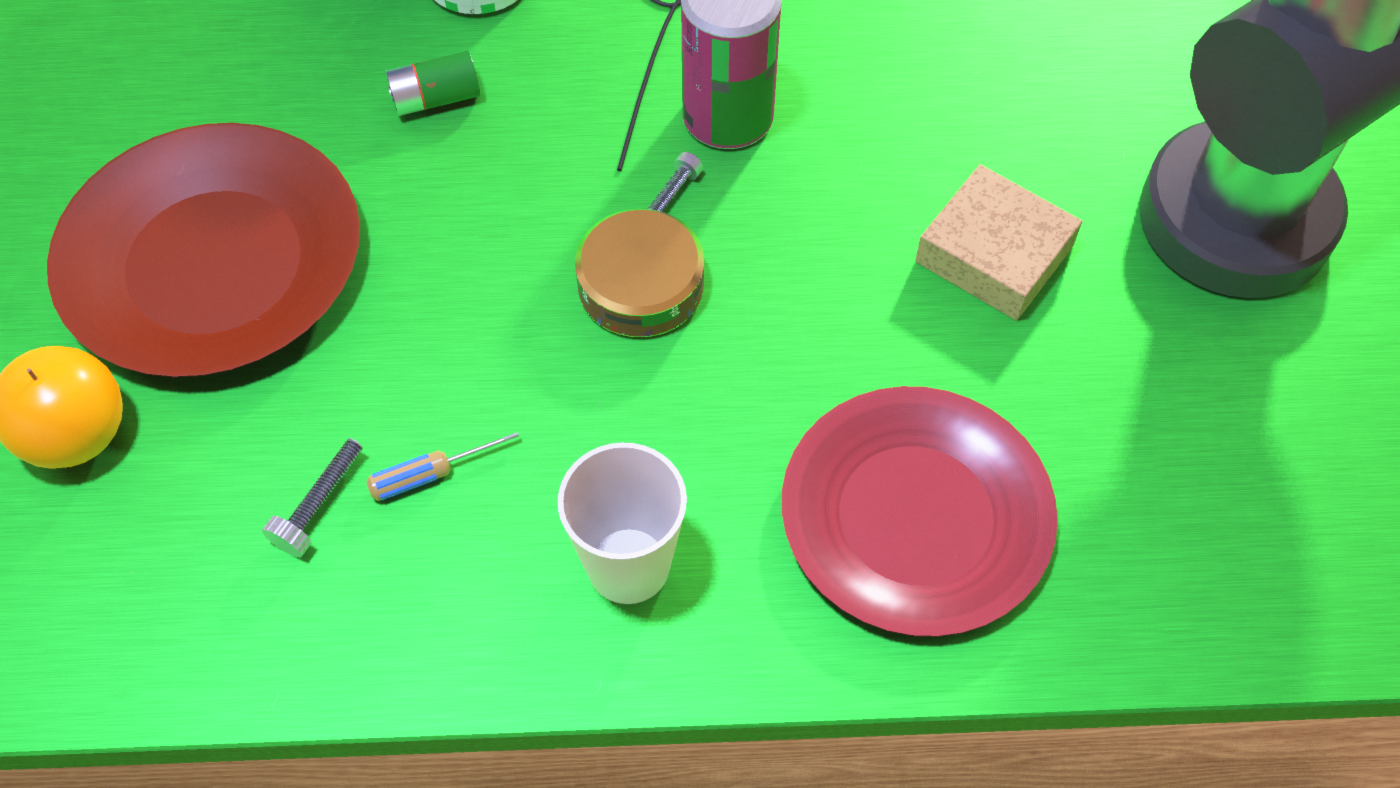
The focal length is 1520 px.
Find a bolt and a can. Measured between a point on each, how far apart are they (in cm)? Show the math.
Bolt: at (682, 173), depth: about 105.6 cm
Can: at (640, 272), depth: about 98.8 cm
Difference across the image: about 7.9 cm
Depth difference = 105.6 - 98.8 = 6.8 cm
Straight-line distance = sqrt(difference across the image^2 + depth difference^2) = sqrt(7.9^2 + 6.8^2) = 10.4 cm
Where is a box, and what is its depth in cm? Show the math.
Location: (998, 241)
Edge pixels: (943, 208), (1052, 272)
Size in the image = sqrt((1052 - 943)^2 + (272 - 208)^2) = 126 px
Actual size: about 8.5 cm
Distance = focal length * actual size / size in the image = 1520 * 8.5 / 126 = 102.5 cm
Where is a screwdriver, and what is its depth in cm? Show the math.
Location: (418, 471)
Edge pixels: (369, 490), (518, 434)
Size in the image = sqrt((518 - 369)^2 + (490 - 434)^2) = 159 px
Actual size: about 9.8 cm
Distance = focal length * actual size / size in the image = 1520 * 9.8 / 159 = 93.7 cm
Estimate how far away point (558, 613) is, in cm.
90.8
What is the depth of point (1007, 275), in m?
0.99
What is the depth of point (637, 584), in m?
0.88
